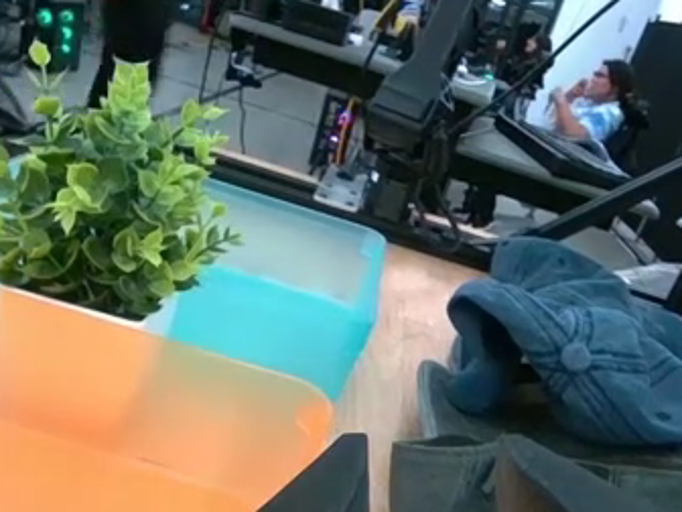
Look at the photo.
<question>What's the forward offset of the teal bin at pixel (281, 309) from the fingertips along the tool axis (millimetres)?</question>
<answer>239</answer>
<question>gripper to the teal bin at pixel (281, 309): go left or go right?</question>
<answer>left</answer>
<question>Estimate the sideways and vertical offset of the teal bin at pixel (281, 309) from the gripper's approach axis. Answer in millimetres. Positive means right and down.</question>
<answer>(-56, 49)</answer>
